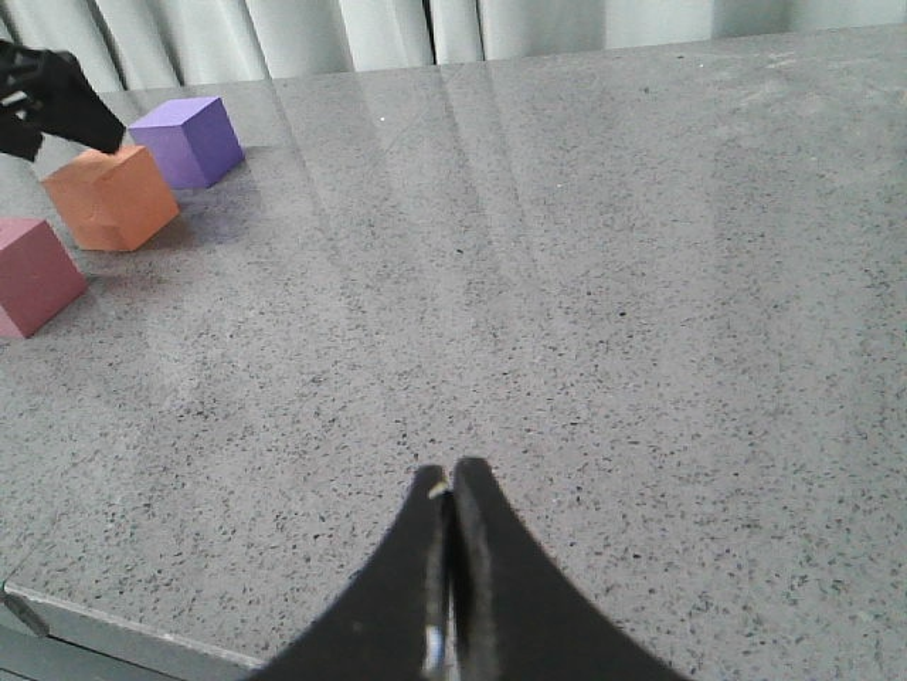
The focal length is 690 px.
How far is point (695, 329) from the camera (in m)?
0.337
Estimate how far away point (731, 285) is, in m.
0.357
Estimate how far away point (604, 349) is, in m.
0.341
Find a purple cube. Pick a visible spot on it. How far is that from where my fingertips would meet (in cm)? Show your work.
Where the fingertips would meet: pixel (463, 514), depth ≈ 11.7 cm
Purple cube: pixel (187, 134), depth ≈ 60.4 cm
Forward = object depth − fingertip depth = 60.4 − 11.7 = 48.7 cm
Right of the fingertips ≈ -23.5 cm
Down from the fingertips ≈ -19.7 cm
Straight-line distance = √(forward² + right² + down²) = √(48.7² + (-23.5)² + (-19.7)²) = 57.6 cm
